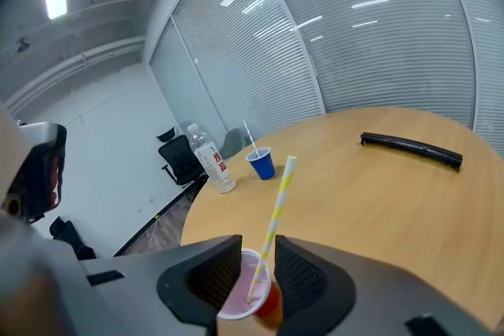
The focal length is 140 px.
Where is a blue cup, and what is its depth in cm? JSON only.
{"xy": [262, 163], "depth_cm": 37.7}
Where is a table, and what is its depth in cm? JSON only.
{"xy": [379, 201], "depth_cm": 19.3}
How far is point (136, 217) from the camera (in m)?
1.849
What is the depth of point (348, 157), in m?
0.333
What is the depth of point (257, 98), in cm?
114.5
